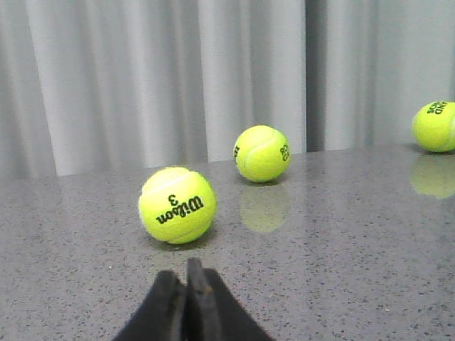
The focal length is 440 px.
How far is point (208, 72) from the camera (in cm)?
63.7
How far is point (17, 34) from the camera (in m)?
0.63
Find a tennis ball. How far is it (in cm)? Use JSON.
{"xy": [177, 204], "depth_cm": 36.6}
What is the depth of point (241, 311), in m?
0.10
